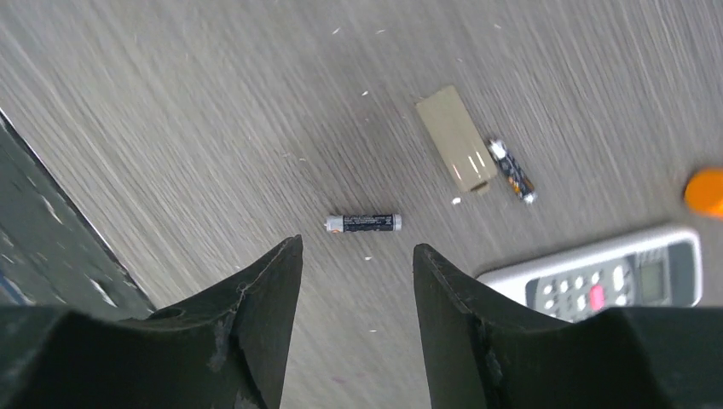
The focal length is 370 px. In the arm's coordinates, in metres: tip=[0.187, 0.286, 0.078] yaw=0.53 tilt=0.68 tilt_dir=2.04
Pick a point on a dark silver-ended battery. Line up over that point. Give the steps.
Dark silver-ended battery: pixel (367, 221)
Going straight down, the gripper lands at: (352, 213)
Error right in the image ≈ 0.008 m
Error up in the image ≈ -0.004 m
Image right, in the arm's axes = (cos(yaw), sin(yaw)) = (cos(0.53), sin(0.53)) = (0.863, 0.506)
Image up, in the arm's axes = (-sin(yaw), cos(yaw)) = (-0.506, 0.863)
Move = error right · image right + error up · image up = 0.008 · (0.863, 0.506) + (-0.004) · (-0.506, 0.863) = (0.009, 0.001) m
Target = tip + move = (0.187, 0.286) + (0.009, 0.001) = (0.196, 0.287) m
Distance to move = √(0.009² + 0.001²) = 0.009 m
Lined up already (within 0.02 m)? 0.009 < 0.02, so yes
